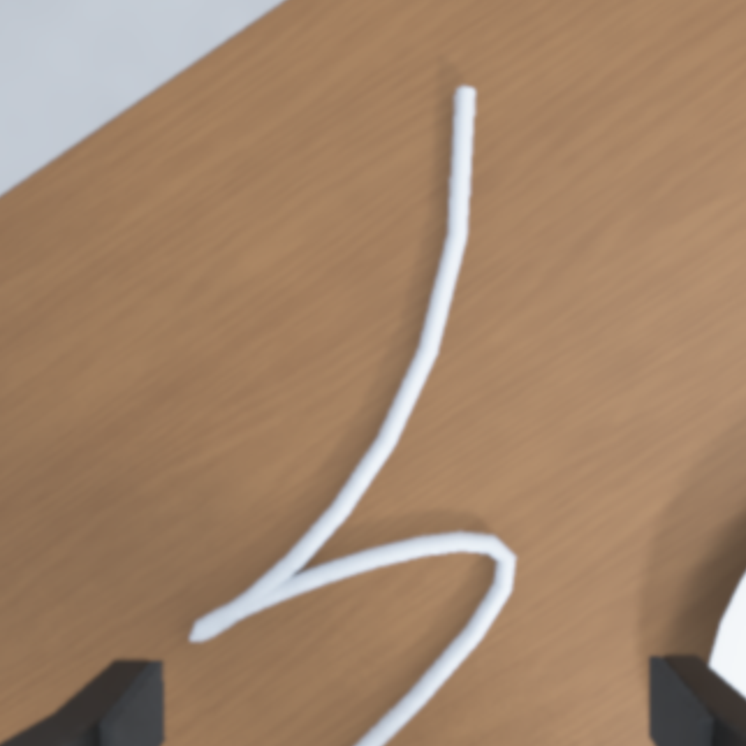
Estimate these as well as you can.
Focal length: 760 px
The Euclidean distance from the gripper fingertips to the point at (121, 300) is 19 cm.
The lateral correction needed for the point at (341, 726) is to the left.
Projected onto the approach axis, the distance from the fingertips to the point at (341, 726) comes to 13 cm.
